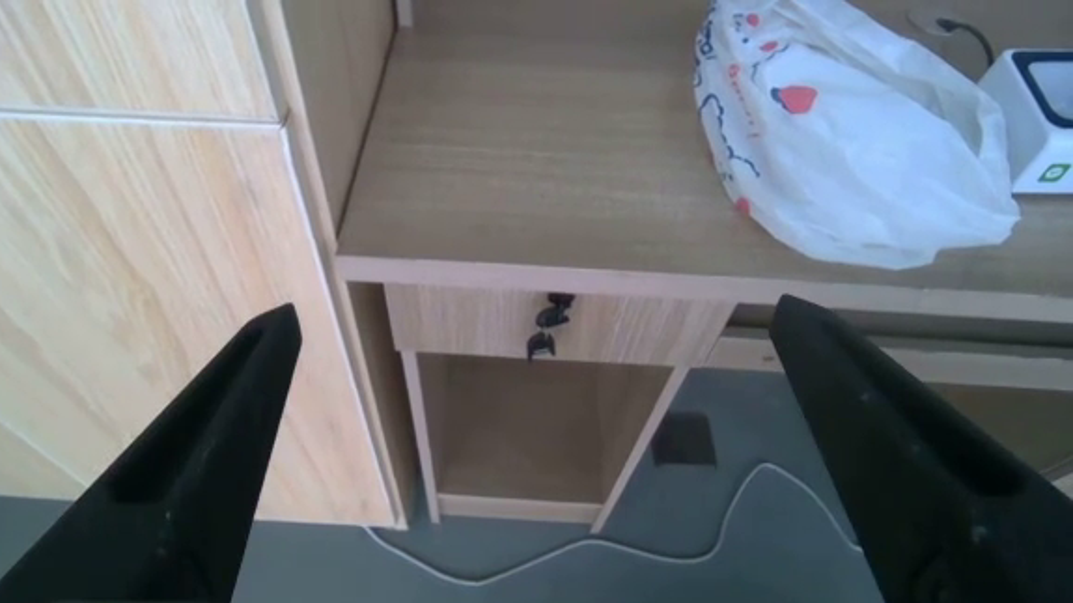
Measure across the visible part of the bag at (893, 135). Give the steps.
Actual size: about 24.5 cm
Opposite edges: (706, 135), (1006, 135)
Size in pixels = 1006 - 706 = 300 px
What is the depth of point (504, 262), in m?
0.461
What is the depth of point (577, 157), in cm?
52.9
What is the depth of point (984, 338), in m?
0.539
